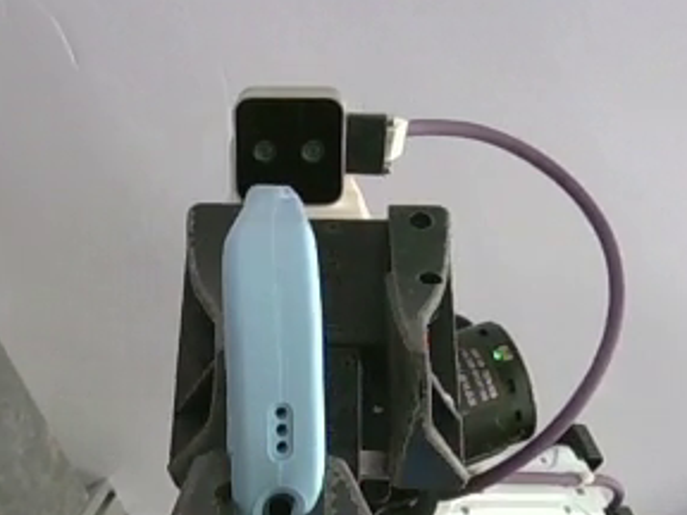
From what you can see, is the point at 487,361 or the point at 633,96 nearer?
the point at 487,361

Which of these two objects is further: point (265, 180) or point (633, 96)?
point (633, 96)

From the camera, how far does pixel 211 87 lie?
813 mm

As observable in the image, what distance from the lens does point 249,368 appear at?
4.53 inches

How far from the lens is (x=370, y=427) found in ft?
1.001

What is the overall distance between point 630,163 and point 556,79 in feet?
0.324

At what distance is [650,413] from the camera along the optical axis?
889 millimetres

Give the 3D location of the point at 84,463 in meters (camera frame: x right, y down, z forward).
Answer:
(-0.246, 0.195, 0.860)

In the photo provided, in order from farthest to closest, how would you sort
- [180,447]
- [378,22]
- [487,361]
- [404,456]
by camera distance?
1. [378,22]
2. [487,361]
3. [180,447]
4. [404,456]

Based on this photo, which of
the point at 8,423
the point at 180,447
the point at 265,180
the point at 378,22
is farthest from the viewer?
the point at 378,22

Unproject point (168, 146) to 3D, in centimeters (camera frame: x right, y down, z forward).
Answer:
(-15.2, -9.4, 81.7)

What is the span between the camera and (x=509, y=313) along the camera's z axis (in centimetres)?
85.5

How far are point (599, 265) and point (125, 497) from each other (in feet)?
1.610

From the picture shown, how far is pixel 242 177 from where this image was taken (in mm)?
361

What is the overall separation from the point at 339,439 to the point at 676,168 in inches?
24.99

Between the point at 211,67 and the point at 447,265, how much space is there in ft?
1.785

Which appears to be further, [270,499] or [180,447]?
[180,447]

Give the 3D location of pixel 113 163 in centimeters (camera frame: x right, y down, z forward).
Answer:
(-20.0, -8.1, 81.5)

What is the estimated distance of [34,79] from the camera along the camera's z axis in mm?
804

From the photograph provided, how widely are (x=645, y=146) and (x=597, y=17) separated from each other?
11.7 centimetres

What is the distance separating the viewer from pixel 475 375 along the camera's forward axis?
0.394 meters

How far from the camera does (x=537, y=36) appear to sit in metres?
0.818

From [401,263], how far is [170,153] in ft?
1.774
